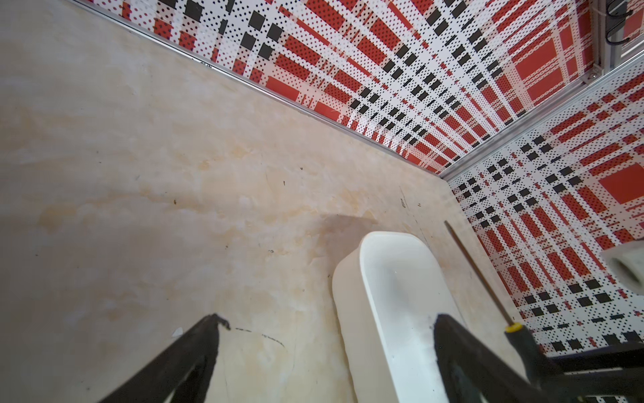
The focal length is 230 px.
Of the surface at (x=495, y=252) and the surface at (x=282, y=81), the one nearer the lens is the surface at (x=282, y=81).
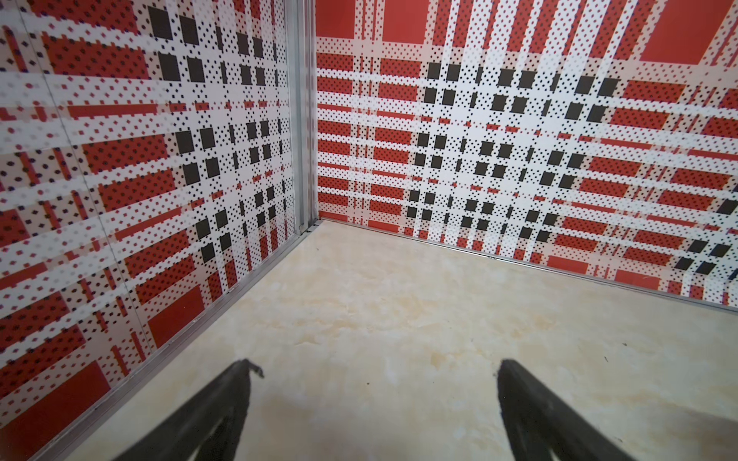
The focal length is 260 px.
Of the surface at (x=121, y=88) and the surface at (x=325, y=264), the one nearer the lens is the surface at (x=121, y=88).
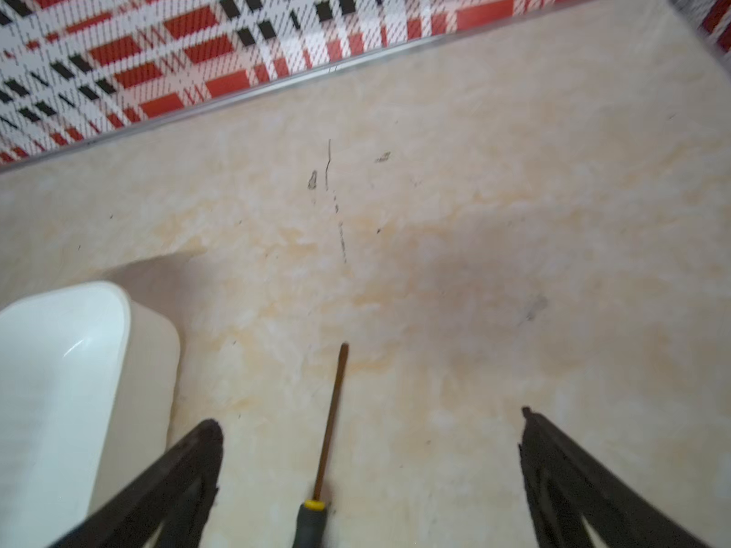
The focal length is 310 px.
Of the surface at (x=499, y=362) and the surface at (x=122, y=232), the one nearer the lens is the surface at (x=499, y=362).
